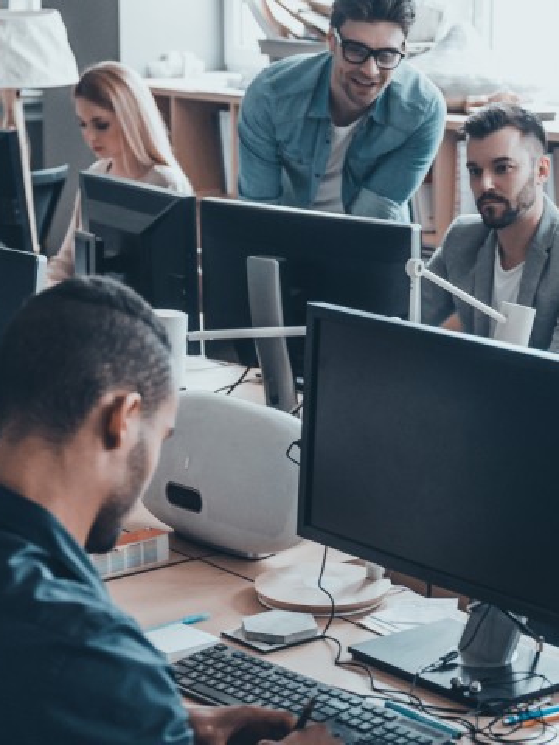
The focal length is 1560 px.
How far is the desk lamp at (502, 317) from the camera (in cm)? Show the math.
Opposite edges: (405, 270), (533, 325)
Real size across the line of sight ≈ 20.8 cm
Size in the image = √((533 − 405)² + (325 − 270)²) = 139 px
Depth = focal length × real size ÷ size in the image = 1560 × 20.8 ÷ 139 = 233.4 cm
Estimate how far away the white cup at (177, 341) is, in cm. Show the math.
Opposite edges: (162, 308), (183, 387)
Real size across the line of sight ≈ 13.4 cm
Size in the image = √((183 − 162)² + (387 − 308)²) = 82 px
Depth = focal length × real size ÷ size in the image = 1560 × 13.4 ÷ 82 = 254.9 cm
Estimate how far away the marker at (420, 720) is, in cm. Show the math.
Opposite edges: (384, 702), (463, 737)
Real size across the line of sight ≈ 10.2 cm
Size in the image = √((463 − 384)² + (737 − 702)²) = 86 px
Depth = focal length × real size ÷ size in the image = 1560 × 10.2 ÷ 86 = 185.0 cm
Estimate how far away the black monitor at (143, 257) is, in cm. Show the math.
Opposite edges: (82, 172), (198, 326)
Real size across the line of sight ≈ 37.2 cm
Size in the image = √((198 − 82)² + (326 − 172)²) = 193 px
Depth = focal length × real size ÷ size in the image = 1560 × 37.2 ÷ 193 = 300.7 cm
